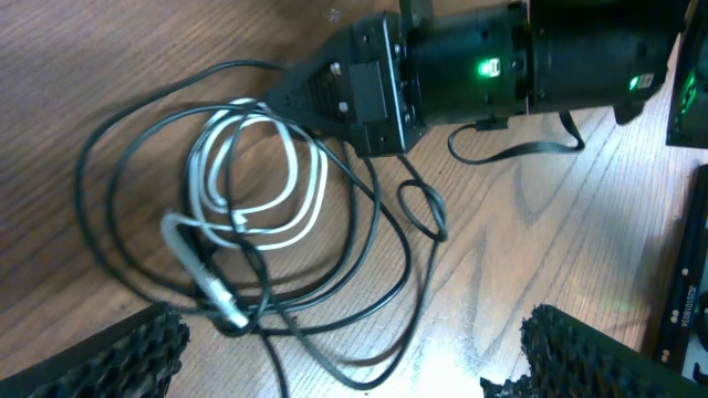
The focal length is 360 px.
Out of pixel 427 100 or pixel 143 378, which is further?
pixel 427 100

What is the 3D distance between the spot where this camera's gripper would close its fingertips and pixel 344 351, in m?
0.173

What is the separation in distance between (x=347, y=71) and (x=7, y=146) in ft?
0.726

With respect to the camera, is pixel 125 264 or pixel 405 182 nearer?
pixel 125 264

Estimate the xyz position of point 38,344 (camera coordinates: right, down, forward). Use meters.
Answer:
(-0.181, 0.082, 0.202)

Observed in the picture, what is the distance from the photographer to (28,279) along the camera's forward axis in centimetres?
20.8

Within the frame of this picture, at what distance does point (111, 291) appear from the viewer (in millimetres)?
219

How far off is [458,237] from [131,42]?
297mm

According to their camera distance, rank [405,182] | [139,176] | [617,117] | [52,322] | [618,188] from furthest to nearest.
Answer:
[618,188]
[405,182]
[139,176]
[52,322]
[617,117]

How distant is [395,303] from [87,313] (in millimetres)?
200

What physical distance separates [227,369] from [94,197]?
140 mm

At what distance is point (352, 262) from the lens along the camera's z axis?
0.889 feet

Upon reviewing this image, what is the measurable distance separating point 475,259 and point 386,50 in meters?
0.204

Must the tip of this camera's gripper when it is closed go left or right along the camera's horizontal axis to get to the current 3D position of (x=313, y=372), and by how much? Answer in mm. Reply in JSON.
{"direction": "left", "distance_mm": 28}

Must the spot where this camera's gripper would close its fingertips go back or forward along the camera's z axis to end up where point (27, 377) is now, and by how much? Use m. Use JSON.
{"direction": "back", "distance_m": 0.037}

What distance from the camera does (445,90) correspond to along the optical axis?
0.173 m

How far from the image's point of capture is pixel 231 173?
0.858 ft

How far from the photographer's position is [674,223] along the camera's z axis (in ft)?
1.291

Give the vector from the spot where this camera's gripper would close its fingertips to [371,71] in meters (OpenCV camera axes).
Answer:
(0.008, -0.094, 0.075)

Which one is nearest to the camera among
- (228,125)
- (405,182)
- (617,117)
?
(617,117)

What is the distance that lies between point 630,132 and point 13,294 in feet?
1.874

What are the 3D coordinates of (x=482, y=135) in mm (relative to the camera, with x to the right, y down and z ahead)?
(121, -61, 344)

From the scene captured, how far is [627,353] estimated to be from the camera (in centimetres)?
6.8

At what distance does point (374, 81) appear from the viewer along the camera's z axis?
0.171 m

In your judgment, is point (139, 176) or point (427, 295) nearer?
point (139, 176)

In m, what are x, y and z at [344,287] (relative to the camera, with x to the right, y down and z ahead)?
(-0.009, 0.065, 0.264)

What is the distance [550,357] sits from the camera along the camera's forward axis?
0.086m
